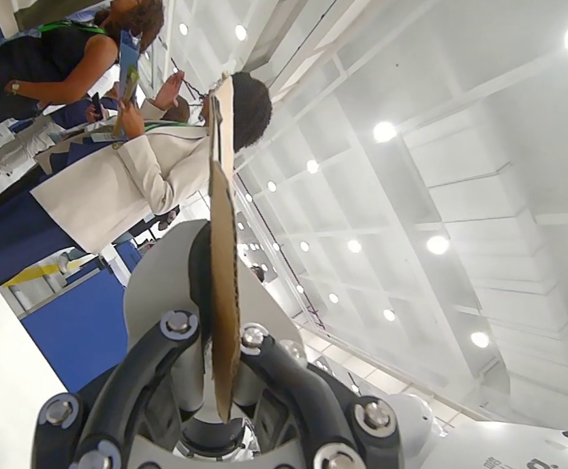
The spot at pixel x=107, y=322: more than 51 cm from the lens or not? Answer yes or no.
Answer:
yes
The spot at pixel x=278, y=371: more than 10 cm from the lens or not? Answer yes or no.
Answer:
no
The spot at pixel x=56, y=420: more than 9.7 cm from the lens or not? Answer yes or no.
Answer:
no
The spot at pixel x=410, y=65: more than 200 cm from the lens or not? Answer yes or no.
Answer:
yes
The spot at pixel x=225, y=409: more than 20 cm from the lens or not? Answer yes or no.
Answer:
no
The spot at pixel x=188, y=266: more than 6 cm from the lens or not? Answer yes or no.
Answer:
yes
